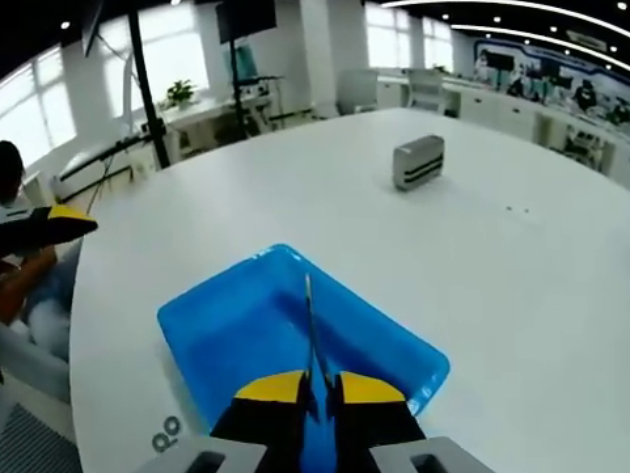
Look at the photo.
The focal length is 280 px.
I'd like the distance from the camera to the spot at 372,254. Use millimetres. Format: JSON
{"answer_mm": 293}
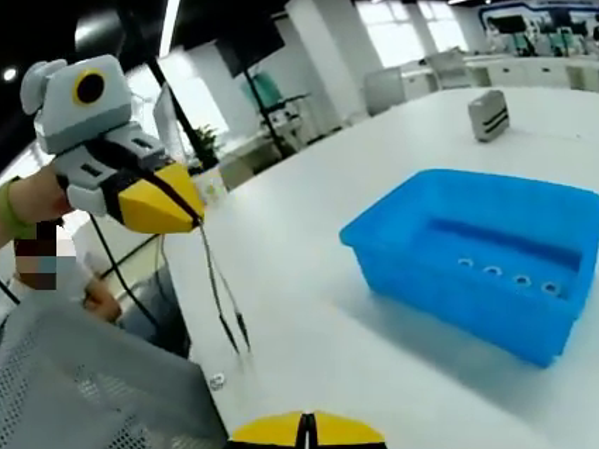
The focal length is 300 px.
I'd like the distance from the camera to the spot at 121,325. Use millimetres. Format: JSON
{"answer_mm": 824}
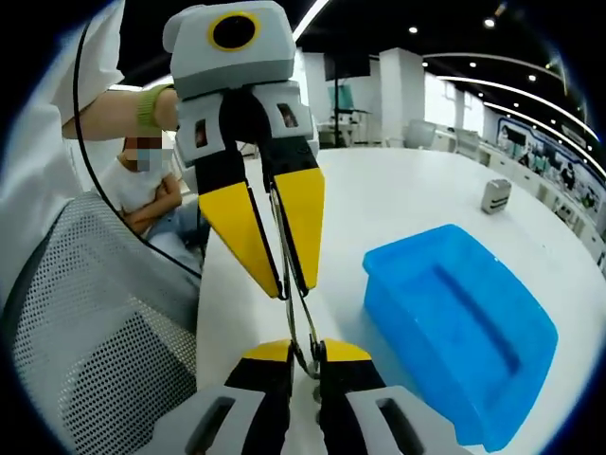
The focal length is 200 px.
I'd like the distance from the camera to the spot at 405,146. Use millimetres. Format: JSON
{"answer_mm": 2159}
